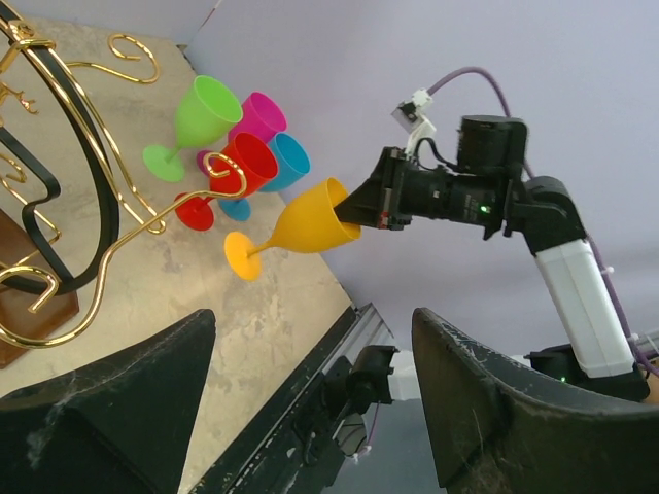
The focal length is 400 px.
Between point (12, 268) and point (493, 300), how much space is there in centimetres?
77.7

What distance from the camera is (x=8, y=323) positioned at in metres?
0.397

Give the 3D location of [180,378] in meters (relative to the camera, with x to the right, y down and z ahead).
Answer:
(-0.043, 0.036, 0.112)

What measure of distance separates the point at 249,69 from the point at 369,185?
54.6 cm

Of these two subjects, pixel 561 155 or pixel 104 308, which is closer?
pixel 104 308

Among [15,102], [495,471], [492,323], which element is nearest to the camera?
[495,471]

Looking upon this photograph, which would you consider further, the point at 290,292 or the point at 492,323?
the point at 492,323

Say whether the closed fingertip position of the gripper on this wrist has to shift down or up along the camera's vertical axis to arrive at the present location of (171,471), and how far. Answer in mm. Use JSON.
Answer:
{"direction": "down", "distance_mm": 35}

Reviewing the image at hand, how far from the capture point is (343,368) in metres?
0.764

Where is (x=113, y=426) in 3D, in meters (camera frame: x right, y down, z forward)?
(-0.044, 0.035, 0.078)

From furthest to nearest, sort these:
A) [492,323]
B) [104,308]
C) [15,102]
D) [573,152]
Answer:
[492,323] → [573,152] → [15,102] → [104,308]

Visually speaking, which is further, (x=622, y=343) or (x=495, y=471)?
(x=622, y=343)

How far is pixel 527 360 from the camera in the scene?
547 mm

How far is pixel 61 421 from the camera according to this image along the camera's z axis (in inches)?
2.47

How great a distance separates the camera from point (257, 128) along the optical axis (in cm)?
66.2

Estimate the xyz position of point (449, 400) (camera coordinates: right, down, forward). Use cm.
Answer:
(2.9, 3.9, 10.2)

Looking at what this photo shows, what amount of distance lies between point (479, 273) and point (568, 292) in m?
0.363

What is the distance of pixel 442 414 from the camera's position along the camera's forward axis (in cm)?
10.9

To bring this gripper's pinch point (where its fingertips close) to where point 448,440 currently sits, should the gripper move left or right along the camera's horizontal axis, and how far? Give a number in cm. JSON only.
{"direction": "right", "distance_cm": 3.8}

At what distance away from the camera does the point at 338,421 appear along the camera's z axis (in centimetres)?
66.4

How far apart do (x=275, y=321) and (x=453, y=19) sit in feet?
1.991

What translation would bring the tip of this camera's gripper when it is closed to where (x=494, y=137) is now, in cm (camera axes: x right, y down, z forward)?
(17.3, -14.1, 26.2)

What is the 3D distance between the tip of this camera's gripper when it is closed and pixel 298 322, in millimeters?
604

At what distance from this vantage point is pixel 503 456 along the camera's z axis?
0.071 m

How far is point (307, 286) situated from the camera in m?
0.812

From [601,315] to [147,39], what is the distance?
92.7 cm

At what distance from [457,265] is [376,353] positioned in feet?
0.991
